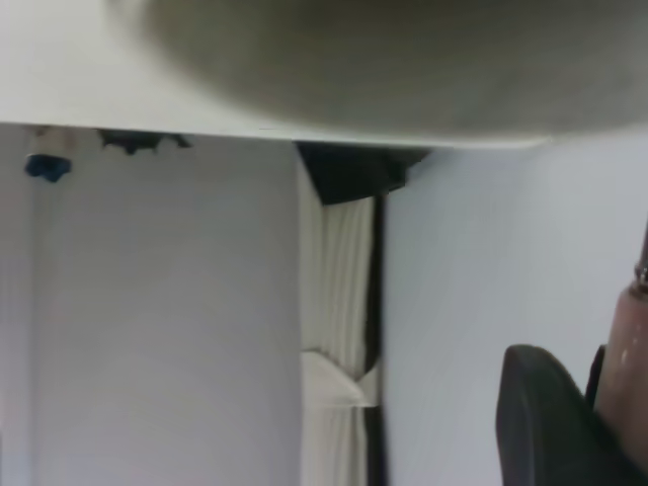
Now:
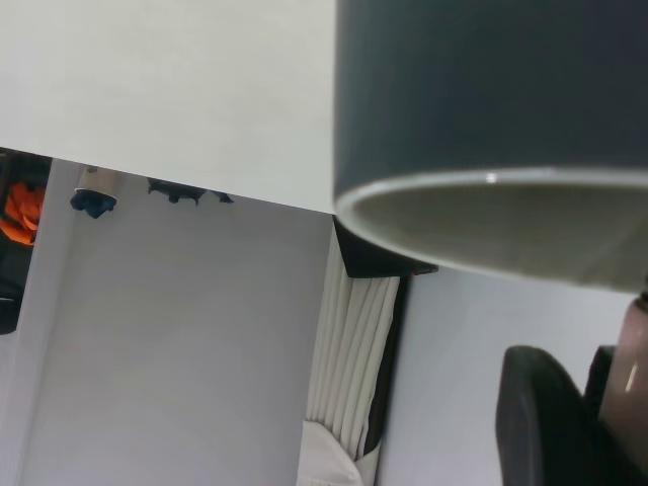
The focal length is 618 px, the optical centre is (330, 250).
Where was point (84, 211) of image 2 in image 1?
[41, 176]
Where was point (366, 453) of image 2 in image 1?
[366, 372]
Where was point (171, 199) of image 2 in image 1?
[128, 152]
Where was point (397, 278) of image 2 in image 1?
[371, 199]
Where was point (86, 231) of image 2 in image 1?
[47, 198]
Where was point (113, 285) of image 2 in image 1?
[86, 248]
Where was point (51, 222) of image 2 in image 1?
[8, 194]
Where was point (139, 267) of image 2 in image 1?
[109, 227]
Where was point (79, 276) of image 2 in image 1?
[49, 245]
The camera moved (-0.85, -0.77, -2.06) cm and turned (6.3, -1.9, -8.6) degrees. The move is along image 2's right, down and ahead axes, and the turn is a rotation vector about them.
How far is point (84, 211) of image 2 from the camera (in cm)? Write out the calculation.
In image 1: (41, 176)
Lens distortion: small
Corrected for the turn = (41, 176) rotated by (-6.3, 1.9, 8.6) degrees = (77, 205)
Parallax in x = 77 − 84 = -7 px, too small to triangulate
Depth ≈ 145.4 cm
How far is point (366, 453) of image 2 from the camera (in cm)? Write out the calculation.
In image 1: (366, 372)
Lens distortion: small
Corrected for the turn = (366, 372) rotated by (-6.3, 1.9, 8.6) degrees = (363, 450)
Parallax in x = 363 − 366 = -3 px, too small to triangulate
Depth ≈ 118.4 cm
